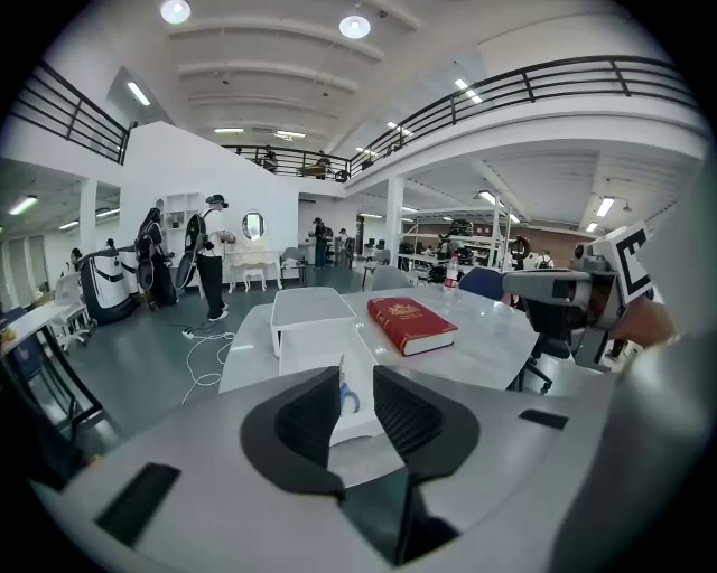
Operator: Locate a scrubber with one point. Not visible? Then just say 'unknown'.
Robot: unknown
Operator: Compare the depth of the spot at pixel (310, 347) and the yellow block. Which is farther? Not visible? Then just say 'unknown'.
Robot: unknown
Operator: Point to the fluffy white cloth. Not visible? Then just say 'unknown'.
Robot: unknown
